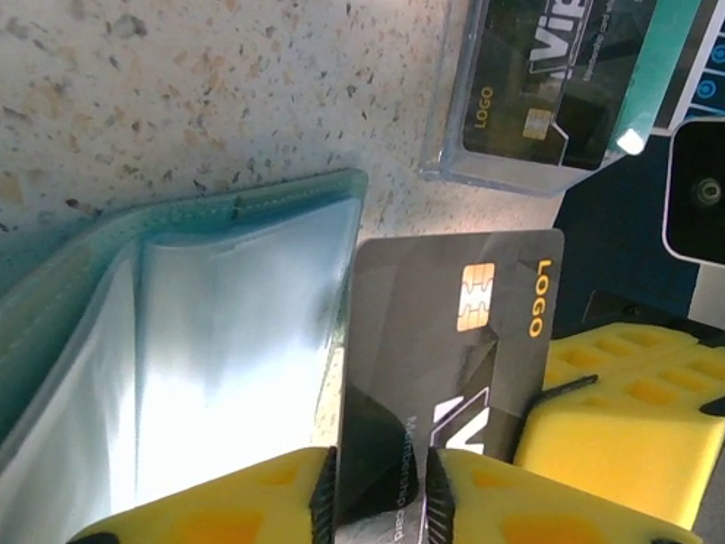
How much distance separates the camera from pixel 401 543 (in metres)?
0.10

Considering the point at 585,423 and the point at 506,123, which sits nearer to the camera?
the point at 585,423

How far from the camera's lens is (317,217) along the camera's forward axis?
0.15m

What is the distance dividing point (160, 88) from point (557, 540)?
3.52 inches

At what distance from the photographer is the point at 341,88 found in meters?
0.14

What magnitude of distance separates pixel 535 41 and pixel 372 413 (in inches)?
6.25

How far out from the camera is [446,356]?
0.319 feet

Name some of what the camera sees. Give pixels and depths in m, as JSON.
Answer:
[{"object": "dark card", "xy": [442, 356], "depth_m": 0.097}, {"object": "open card holder", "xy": [199, 340], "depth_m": 0.117}]

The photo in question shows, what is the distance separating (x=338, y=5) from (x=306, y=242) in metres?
0.06

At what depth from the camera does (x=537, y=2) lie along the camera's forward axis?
189mm

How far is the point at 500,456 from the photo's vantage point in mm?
114

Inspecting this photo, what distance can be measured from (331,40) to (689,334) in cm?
12.4

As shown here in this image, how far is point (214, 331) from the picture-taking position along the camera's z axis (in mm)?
119

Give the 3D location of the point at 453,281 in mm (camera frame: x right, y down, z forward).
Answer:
(15, 2, 95)

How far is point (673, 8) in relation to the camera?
20.5cm

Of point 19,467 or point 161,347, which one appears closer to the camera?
point 19,467

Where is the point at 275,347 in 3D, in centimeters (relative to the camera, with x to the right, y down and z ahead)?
(-2.1, 1.9, 14.2)

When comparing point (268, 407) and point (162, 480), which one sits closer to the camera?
point (162, 480)
